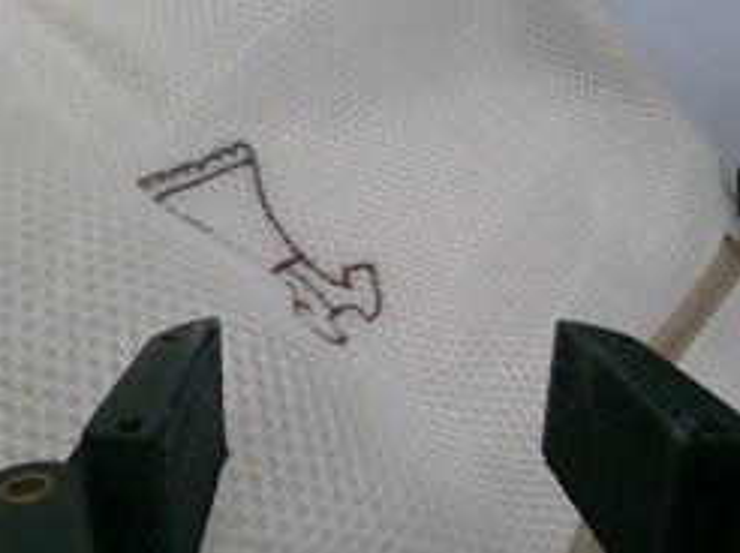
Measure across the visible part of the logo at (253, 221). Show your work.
Real size ~ 6.7 cm
Endpoints: (192, 162), (347, 313)
Size in pixels = sqrt((347 - 192)**2 + (313 - 162)**2) = 216 px
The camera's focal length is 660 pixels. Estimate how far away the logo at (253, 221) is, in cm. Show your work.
Depth = focal length * real size / size in pixels = 660 * 6.7 / 216 = 20.5 cm
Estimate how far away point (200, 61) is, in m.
0.212
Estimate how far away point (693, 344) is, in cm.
23.9
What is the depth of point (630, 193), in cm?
26.0
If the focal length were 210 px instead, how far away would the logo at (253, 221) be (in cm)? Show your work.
Depth = focal length * real size / size in pixels = 210 * 6.7 / 216 = 6.5 cm
